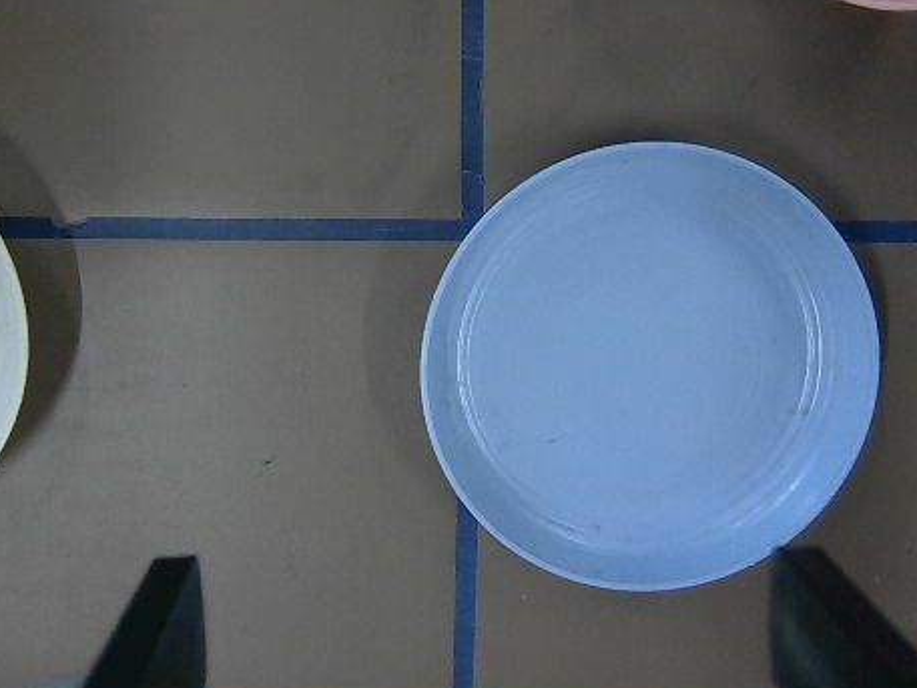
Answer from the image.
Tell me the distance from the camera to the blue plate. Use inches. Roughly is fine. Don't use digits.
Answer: Seventeen inches.
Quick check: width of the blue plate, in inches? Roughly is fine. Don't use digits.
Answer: Eight inches.
